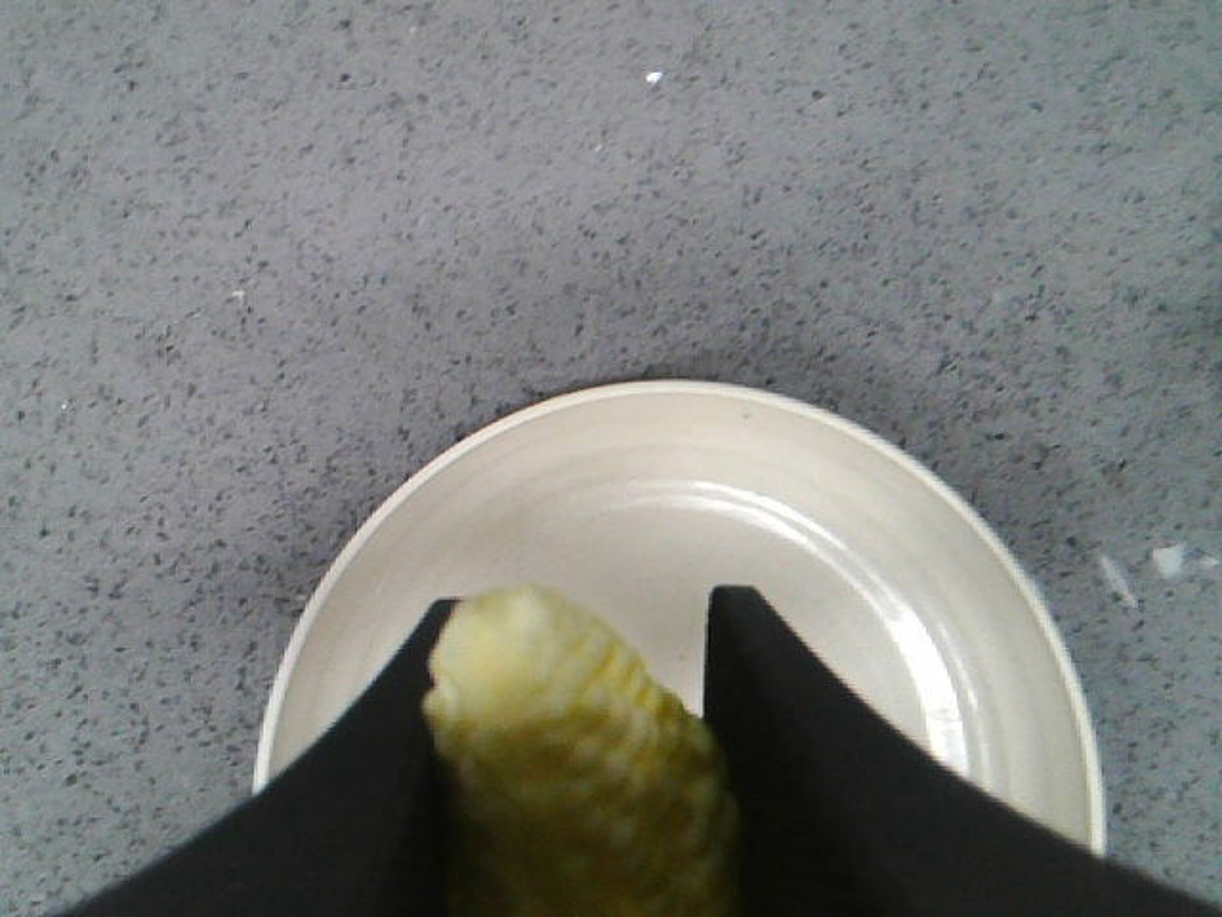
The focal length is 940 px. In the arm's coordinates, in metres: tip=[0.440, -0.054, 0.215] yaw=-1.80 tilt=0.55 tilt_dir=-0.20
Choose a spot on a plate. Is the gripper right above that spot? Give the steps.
Plate: at (821, 518)
Where the gripper would land: (594, 650)
Gap right in the picture ≈ 0.060 m
Gap up in the picture ≈ 0.025 m
Picture right, in the arm's axes = (cos(yaw), sin(yaw)) = (cos(-1.80), sin(-1.80)) = (-0.227, -0.974)
Picture up, in the arm's axes = (-sin(yaw), cos(yaw)) = (0.974, -0.227)
Move = gap right · picture right + gap up · picture up = 0.060 · (-0.227, -0.974) + 0.025 · (0.974, -0.227) = (0.011, -0.064) m
New position = tip + move = (0.440, -0.054) + (0.011, -0.064) = (0.451, -0.118) m
Length of the move = √(0.011² + (-0.064)²) = 0.065 m
Lined up (within 0.02 m)? 0.065 ≥ 0.02, so no
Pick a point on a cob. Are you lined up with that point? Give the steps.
Cob: at (575, 747)
Where the gripper would land: (594, 650)
Gap right in the picture ≈ -0.003 m
Gap up in the picture ≈ -0.007 m
Picture right, in the arm's axes = (cos(yaw), sin(yaw)) = (cos(-1.80), sin(-1.80)) = (-0.227, -0.974)
Picture up, in the arm's axes = (-sin(yaw), cos(yaw)) = (0.974, -0.227)
Move = gap right · picture right + gap up · picture up = -0.003 · (-0.227, -0.974) + (-0.007) · (0.974, -0.227) = (-0.006, 0.005) m
New position = tip + move = (0.440, -0.054) + (-0.006, 0.005) = (0.434, -0.049) m
Length of the move = √((-0.006)² + 0.005²) = 0.008 m
Lined up (within 0.02 m)? 0.008 < 0.02, so yes
